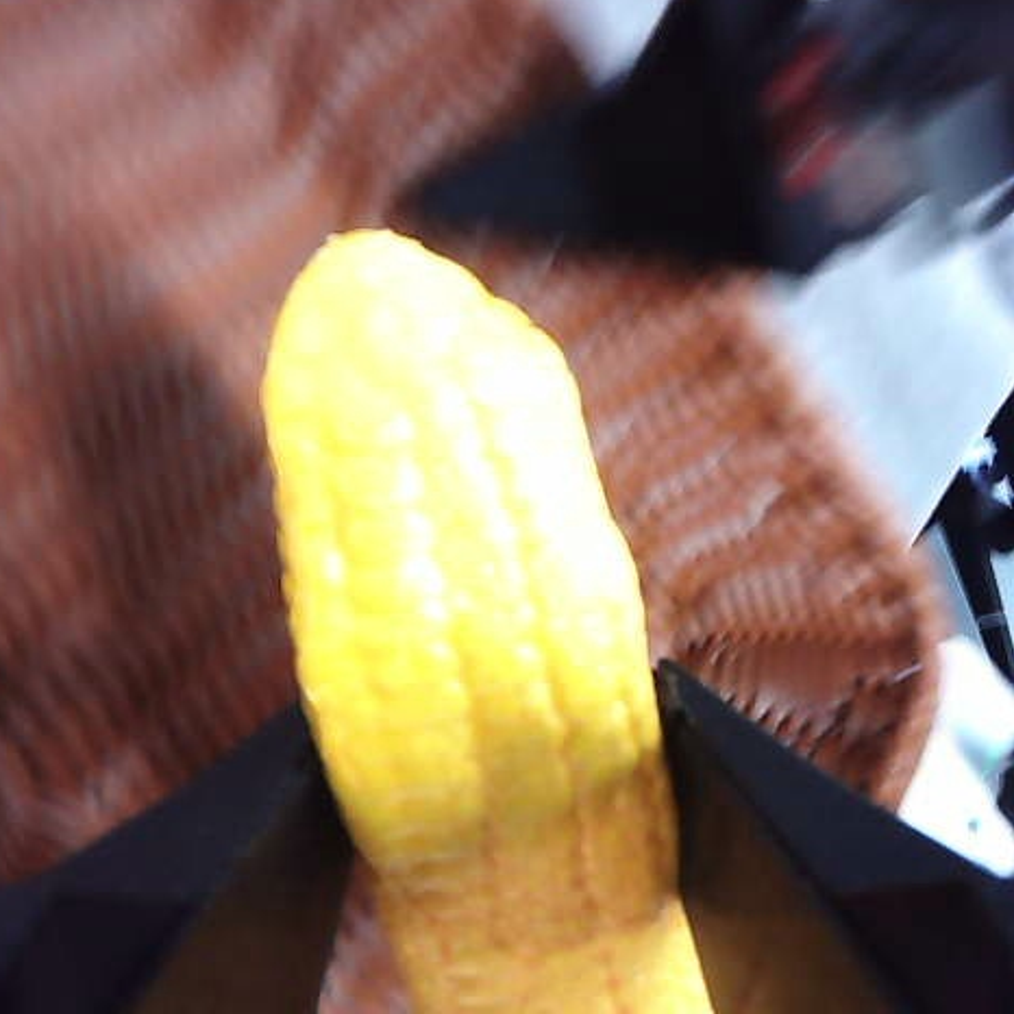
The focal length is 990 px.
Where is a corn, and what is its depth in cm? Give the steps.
Position in the image: (464, 647)
Edges: (296, 661), (642, 603)
Apparent span = sqrt((642 - 296)^2 + (661 - 603)^2) = 351 px
Actual span: about 4.2 cm
Depth = focal length * actual span / apparent span = 990 * 4.2 / 351 = 11.8 cm
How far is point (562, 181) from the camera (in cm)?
22.7
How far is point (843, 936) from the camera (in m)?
0.085
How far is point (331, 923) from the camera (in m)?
0.129
